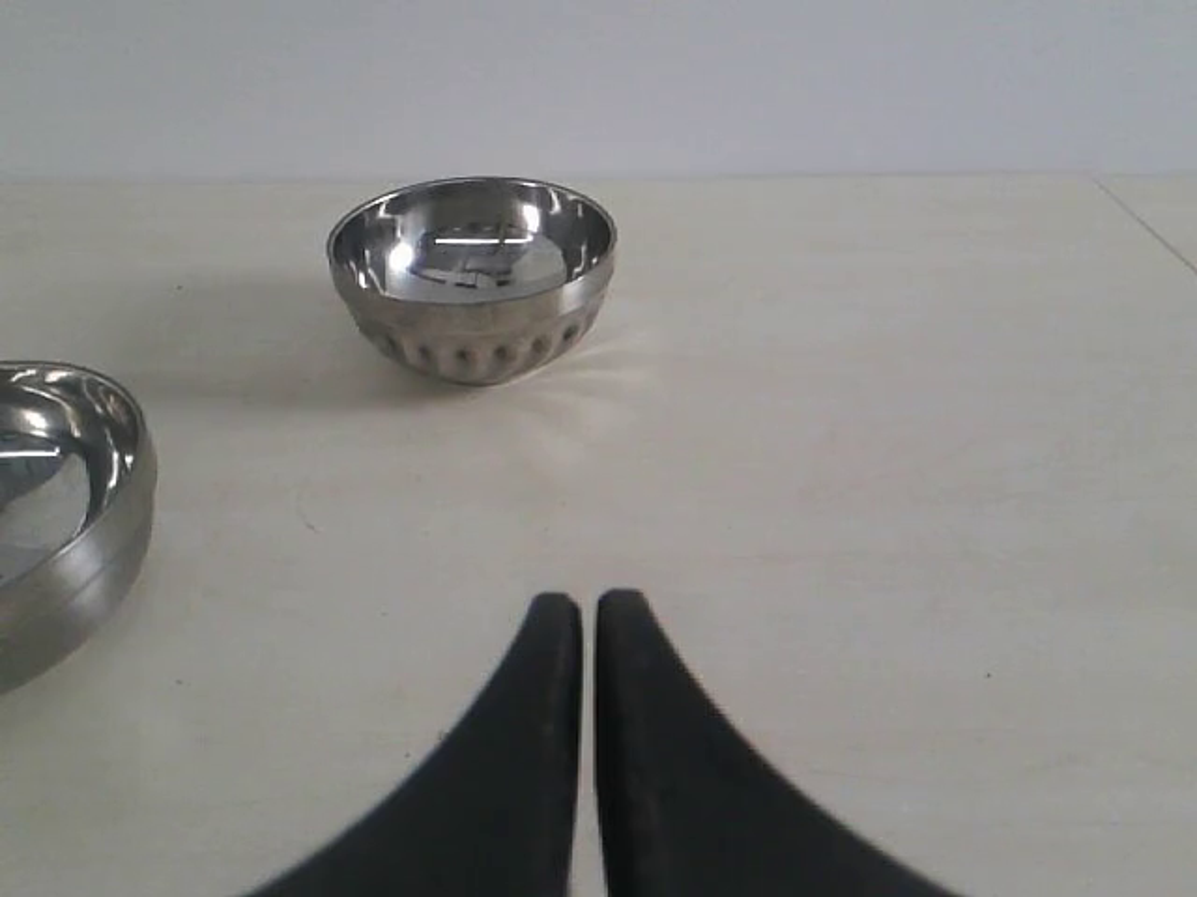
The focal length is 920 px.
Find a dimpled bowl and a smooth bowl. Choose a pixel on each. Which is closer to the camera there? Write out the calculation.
Dimpled bowl: pixel (472, 275), depth ~ 46.5 cm
Smooth bowl: pixel (57, 507), depth ~ 36.7 cm
Compare the depths: 36.7 < 46.5
Closer to the camera: smooth bowl
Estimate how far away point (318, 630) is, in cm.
33.5
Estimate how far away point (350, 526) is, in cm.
37.9
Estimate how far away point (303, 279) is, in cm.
54.7
